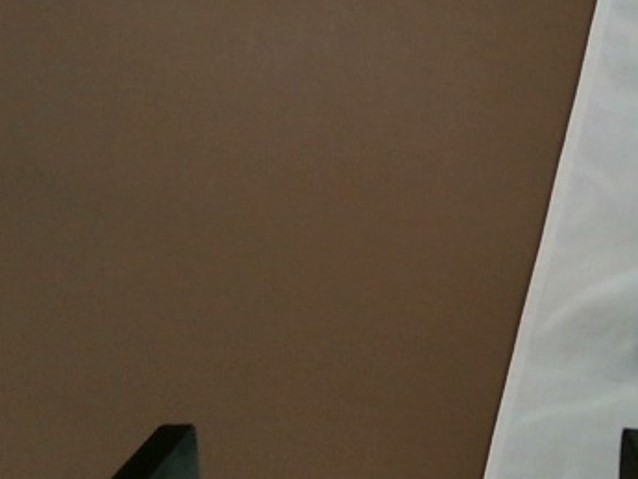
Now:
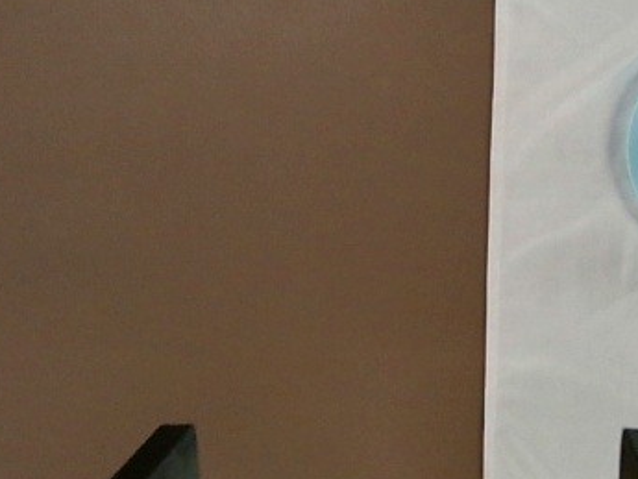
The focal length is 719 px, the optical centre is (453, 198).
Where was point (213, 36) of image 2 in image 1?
[273, 141]
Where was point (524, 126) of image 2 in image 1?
[561, 294]
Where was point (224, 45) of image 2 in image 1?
[282, 152]
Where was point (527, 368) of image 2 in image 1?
out of view
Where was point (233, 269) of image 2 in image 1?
[241, 370]
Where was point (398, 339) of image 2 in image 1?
[390, 477]
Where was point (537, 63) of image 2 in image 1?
[587, 236]
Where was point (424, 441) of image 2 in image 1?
out of view
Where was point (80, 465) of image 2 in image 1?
out of view
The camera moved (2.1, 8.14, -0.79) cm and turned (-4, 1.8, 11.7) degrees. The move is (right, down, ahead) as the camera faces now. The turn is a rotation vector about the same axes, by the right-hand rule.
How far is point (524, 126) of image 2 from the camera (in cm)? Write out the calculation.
Same point in image 1: (561, 294)
Lens distortion: small
Corrected for the turn = (561, 294) rotated by (4, -1.8, -11.7) degrees = (550, 222)
Shift in y = 222 - 126 = 96 px
Pixels from centre = 222 - 198 = 24 px
Depth = (focal length * move down - pixels from centre * move ahead) / shift = (719 * 8.14 - 24 * (-0.79)) / 96 = (5852.66 - (-18.96)) / 96 = 5871.62 / 96 = 61.2 cm
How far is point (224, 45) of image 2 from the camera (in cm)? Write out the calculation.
Same point in image 1: (282, 152)
Lens distortion: small
Corrected for the turn = (282, 152) rotated by (4, -1.8, -11.7) degrees = (246, 140)
Shift in y = 140 - 45 = 95 px
Pixels from centre = 140 - 198 = -58 px
Depth = (focal length * move down - pixels from centre * move ahead) / shift = (719 * 8.14 - (-58) * (-0.79)) / 95 = (5852.66 - 45.82) / 95 = 5806.84 / 95 = 61.1 cm
